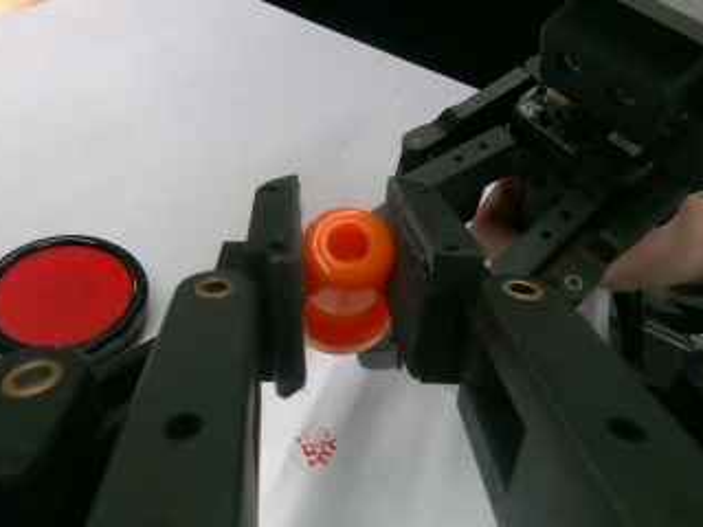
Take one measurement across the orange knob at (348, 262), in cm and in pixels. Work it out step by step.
Physical span ≈ 3.4 cm
Endpoints: (348, 207), (348, 352)
Span in the image = 352 - 207 = 145 px
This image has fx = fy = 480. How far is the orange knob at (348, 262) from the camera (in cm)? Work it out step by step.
Distance = focal length * physical span / span in the image = 480 * 3.4 / 145 = 11.3 cm
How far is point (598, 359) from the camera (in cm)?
6.3
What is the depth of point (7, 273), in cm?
20.4
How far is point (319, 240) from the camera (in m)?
0.10
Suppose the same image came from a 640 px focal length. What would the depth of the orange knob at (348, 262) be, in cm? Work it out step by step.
Distance = focal length * physical span / span in the image = 640 * 3.4 / 145 = 15.0 cm
